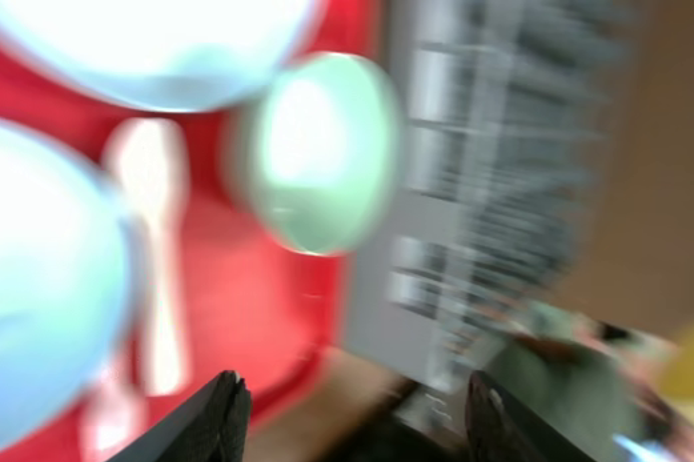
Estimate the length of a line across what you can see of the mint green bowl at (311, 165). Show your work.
Real size ≈ 12.2 cm
Opposite edges: (297, 251), (329, 54)
Size in pixels = √((329 - 297)² + (251 - 54)²) = 200 px
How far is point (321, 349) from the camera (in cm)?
37.1
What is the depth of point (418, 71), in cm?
30.6
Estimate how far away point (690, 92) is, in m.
0.672
